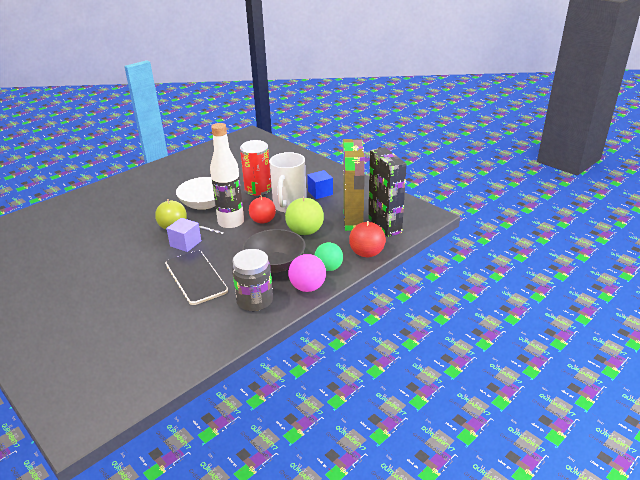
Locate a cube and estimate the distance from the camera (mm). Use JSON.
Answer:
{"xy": [320, 184], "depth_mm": 1380}

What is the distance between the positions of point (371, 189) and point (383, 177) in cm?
7.2

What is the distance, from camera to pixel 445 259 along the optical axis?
101.43 inches

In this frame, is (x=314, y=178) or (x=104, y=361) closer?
(x=104, y=361)

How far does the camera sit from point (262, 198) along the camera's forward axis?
1294 millimetres

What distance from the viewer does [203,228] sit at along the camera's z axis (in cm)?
129.2

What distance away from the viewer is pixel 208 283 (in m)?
1.120

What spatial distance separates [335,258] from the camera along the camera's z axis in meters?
1.123

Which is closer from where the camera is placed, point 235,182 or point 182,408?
point 235,182

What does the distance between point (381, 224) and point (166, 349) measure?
1.739 ft

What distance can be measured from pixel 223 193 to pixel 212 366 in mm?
430

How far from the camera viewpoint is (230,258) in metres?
1.201

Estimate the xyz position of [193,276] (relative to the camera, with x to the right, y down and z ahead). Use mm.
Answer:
(-249, 72, 1140)

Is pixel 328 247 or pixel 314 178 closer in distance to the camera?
pixel 328 247

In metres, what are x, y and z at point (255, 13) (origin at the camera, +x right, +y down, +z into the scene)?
(-0.265, -0.931, 2.385)

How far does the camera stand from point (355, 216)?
4.121ft

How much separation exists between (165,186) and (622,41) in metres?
2.505

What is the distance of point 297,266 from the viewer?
1067 mm
